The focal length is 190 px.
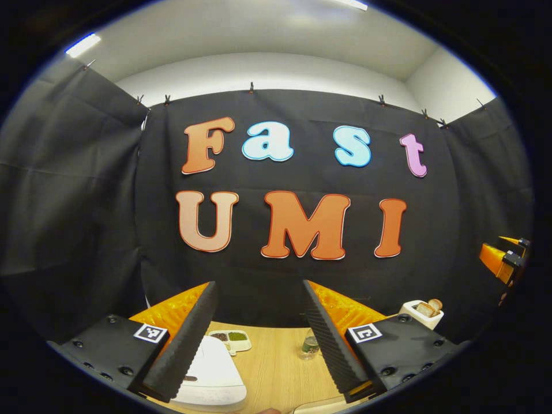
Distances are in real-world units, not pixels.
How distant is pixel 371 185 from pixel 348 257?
373 mm

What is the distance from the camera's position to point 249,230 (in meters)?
0.756

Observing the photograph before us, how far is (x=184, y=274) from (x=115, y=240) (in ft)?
1.369

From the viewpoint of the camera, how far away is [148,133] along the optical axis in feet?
2.753

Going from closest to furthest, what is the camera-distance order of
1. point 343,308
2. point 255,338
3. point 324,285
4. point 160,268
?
1. point 343,308
2. point 255,338
3. point 324,285
4. point 160,268

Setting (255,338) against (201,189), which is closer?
(255,338)

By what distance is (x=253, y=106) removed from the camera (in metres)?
0.831

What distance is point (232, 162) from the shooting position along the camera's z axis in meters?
0.799

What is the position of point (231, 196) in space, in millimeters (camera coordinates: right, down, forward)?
(-193, -50, 774)

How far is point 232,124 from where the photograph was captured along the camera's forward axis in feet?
2.694

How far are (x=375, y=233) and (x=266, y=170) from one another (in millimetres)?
572

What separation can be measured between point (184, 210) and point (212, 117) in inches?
22.79

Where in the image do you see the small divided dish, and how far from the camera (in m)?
(230, 338), 0.530 m

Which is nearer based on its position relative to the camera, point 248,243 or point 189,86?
point 248,243

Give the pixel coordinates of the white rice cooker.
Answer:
(212, 374)

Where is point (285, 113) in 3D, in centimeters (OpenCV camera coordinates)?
(5.9, -53.0, 81.3)

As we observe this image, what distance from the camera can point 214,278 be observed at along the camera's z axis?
30.22 inches

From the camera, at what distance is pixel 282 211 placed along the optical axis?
2.442ft

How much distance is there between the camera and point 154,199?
81.8 cm
